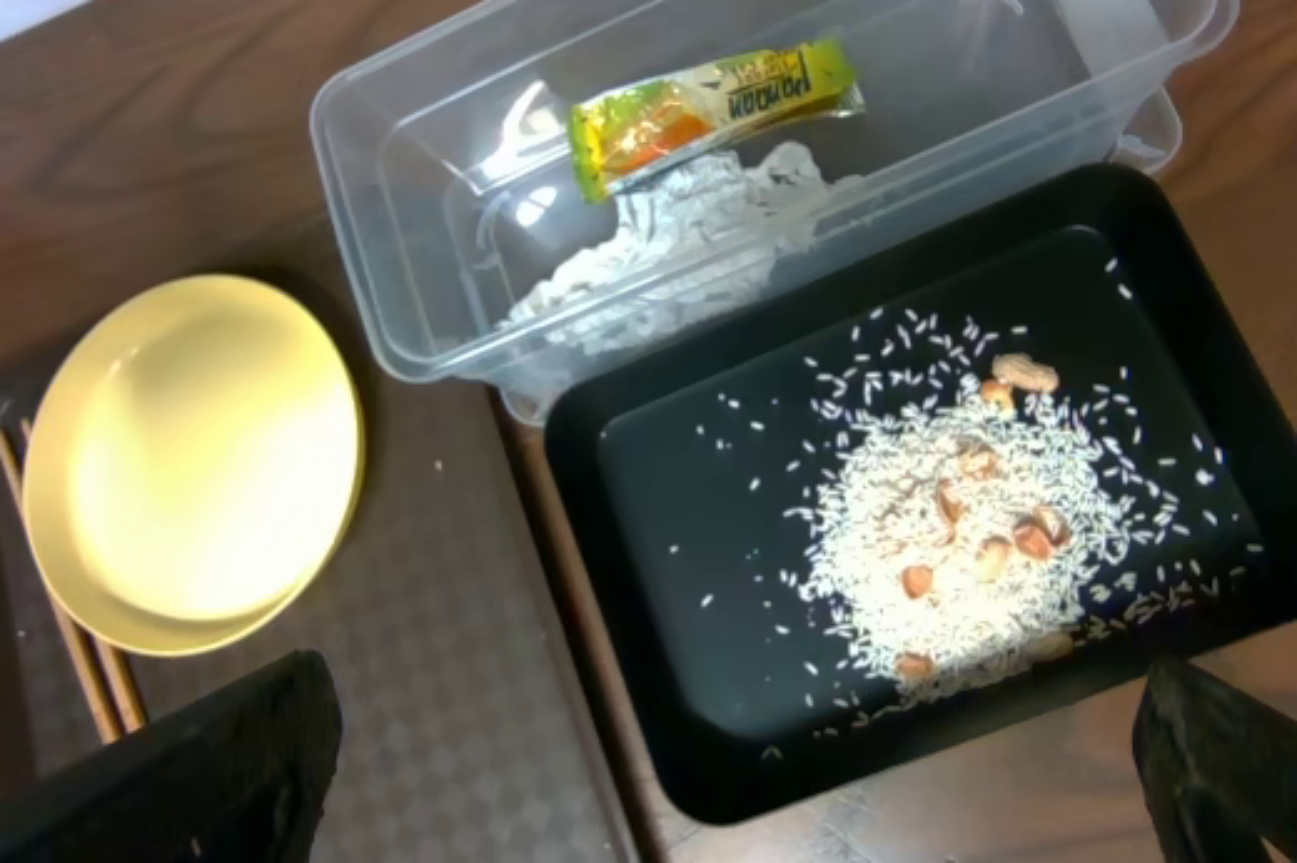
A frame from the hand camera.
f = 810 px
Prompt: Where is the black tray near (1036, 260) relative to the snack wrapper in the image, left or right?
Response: Right

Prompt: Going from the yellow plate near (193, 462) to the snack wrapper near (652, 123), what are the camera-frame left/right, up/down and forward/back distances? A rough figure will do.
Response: 240mm right, 156mm up, 45mm back

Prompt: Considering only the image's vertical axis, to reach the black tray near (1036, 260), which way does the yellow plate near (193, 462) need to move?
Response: Up

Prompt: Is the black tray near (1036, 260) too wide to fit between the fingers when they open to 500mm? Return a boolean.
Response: False

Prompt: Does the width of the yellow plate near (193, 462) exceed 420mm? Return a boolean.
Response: False

